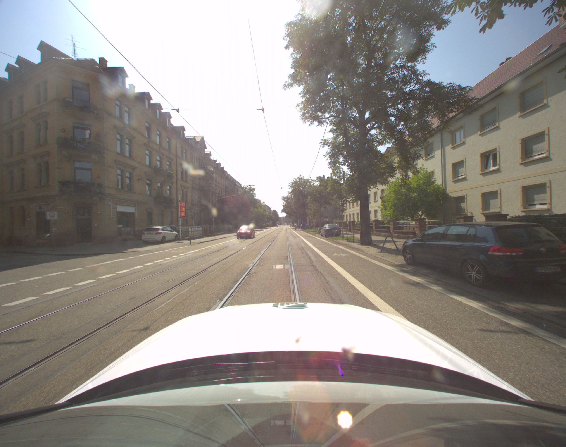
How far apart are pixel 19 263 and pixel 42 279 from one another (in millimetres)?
6700

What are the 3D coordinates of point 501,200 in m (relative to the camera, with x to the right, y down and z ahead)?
(15.02, -1.50, 14.84)

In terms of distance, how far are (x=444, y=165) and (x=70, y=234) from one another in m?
34.2

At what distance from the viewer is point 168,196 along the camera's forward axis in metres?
31.5

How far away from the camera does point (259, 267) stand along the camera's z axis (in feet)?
24.6

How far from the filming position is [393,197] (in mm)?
20583

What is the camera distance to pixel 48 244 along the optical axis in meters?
18.3

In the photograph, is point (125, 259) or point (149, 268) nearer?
point (149, 268)

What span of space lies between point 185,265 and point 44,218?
71.6ft

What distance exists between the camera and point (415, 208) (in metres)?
19.1

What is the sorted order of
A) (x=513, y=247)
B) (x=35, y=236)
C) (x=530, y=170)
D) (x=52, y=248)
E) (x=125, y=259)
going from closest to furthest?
(x=513, y=247)
(x=125, y=259)
(x=530, y=170)
(x=52, y=248)
(x=35, y=236)

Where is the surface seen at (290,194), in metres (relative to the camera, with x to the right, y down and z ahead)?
(0.84, -7.29, 56.45)

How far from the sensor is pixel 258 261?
8648 mm

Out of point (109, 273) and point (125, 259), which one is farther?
point (125, 259)

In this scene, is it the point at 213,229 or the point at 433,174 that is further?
the point at 213,229

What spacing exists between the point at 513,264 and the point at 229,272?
6.96 metres

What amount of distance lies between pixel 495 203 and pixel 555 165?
411 cm

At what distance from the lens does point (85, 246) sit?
1828cm

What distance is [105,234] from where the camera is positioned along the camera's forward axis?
19640 millimetres

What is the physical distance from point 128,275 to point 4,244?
2848 cm

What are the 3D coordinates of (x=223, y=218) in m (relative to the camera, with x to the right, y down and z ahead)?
(-16.97, -0.89, 56.84)

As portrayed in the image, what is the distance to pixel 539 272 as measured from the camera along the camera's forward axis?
4.26 meters

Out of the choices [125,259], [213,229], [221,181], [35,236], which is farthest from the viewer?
[221,181]
